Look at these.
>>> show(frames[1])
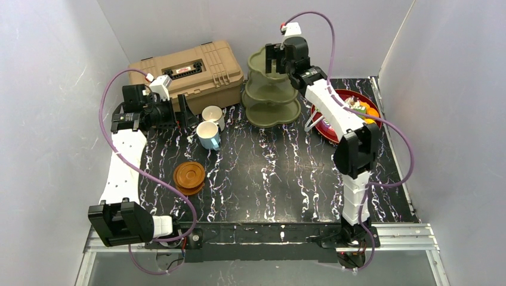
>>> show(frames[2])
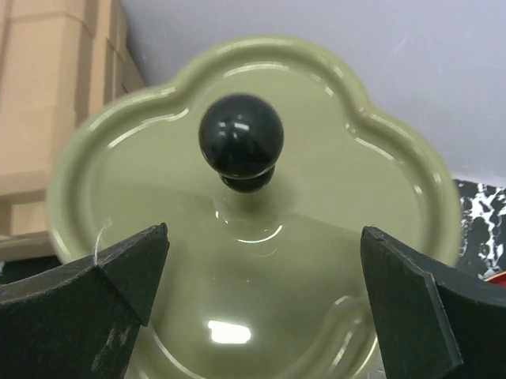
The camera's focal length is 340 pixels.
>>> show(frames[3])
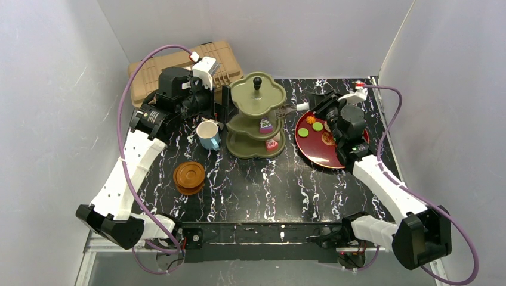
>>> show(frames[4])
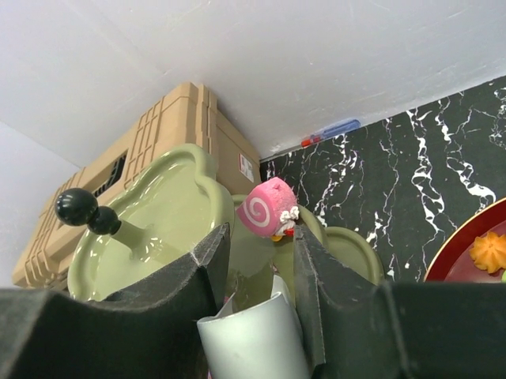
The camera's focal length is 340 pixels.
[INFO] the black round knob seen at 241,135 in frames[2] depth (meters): 0.113
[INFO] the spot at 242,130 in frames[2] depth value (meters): 0.113
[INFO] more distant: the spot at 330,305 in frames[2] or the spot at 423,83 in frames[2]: spot at 423,83 in frames[2]
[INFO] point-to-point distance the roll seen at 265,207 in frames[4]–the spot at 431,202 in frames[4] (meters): 0.234
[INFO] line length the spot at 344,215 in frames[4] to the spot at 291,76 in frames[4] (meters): 0.245
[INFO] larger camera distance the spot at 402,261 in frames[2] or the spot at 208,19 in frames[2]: spot at 208,19 in frames[2]
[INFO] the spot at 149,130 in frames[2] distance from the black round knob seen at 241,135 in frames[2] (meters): 0.102
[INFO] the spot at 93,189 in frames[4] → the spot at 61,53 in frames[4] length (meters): 0.251
